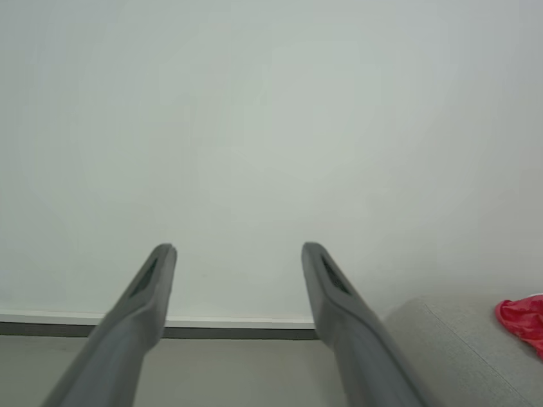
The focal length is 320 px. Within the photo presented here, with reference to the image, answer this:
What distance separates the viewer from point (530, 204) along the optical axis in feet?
3.11

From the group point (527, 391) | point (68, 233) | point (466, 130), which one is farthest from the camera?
point (466, 130)

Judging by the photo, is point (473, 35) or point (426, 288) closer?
point (473, 35)

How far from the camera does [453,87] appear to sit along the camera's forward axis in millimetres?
729

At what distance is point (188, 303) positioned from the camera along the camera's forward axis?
28.78 inches

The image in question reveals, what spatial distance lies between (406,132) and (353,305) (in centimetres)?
73.2

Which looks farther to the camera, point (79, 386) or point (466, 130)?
point (466, 130)

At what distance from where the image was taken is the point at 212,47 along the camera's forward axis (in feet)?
1.81

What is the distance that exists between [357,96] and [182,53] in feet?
1.15

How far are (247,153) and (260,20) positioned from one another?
0.23 metres

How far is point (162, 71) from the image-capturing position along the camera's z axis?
537mm

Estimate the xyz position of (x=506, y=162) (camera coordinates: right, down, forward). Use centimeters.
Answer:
(58.7, -10.2, 85.7)

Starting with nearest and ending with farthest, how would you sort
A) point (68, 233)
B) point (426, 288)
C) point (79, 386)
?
point (79, 386) → point (68, 233) → point (426, 288)

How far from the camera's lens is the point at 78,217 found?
57.5 cm

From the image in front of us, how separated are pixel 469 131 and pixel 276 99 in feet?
1.56

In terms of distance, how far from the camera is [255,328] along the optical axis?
806mm

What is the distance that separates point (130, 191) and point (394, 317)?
58.7cm

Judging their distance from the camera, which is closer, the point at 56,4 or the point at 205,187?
the point at 56,4

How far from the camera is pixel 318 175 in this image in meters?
0.71

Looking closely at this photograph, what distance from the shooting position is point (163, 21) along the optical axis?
0.51 meters

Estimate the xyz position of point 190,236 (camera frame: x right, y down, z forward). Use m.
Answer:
(-0.177, 0.072, 0.668)

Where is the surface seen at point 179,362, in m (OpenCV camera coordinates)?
(-0.216, 0.379, 0.699)

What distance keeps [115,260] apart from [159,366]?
0.27 metres
